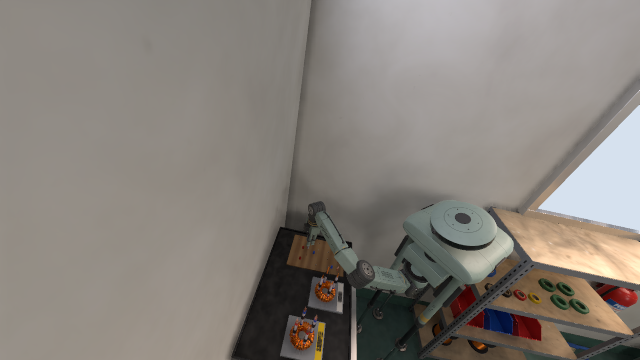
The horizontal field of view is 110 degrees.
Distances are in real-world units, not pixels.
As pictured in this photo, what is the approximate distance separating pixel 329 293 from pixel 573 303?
1.55m

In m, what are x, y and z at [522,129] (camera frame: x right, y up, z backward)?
(1.019, 0.254, -1.134)

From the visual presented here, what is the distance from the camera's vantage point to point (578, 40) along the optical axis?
918 mm

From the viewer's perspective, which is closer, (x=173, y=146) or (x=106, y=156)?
(x=106, y=156)

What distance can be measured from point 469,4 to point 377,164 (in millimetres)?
796

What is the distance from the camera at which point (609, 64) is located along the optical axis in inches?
37.31

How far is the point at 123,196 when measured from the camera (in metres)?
0.24

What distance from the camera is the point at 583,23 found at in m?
0.89

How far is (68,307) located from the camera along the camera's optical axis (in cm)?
20.9

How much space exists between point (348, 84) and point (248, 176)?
2.474ft

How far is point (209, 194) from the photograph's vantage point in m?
0.43

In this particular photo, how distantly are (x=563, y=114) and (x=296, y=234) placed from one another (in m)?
1.49

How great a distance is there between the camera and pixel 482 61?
1.00 metres

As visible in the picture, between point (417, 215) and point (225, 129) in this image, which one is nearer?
point (225, 129)

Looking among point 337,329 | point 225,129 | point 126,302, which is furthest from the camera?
point 337,329

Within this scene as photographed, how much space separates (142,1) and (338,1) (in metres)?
0.96

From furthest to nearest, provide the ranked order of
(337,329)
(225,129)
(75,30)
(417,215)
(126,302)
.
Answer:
(417,215) > (337,329) > (225,129) > (126,302) > (75,30)

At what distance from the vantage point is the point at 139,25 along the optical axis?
21.8 centimetres

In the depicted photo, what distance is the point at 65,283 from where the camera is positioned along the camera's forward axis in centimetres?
20.1

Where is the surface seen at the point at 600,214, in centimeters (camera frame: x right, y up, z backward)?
(166.4, -20.5, -133.7)

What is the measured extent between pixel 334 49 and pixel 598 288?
8.369 ft

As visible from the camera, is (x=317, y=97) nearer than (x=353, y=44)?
No

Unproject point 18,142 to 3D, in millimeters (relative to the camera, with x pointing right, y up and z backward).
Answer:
(-202, 25, -151)
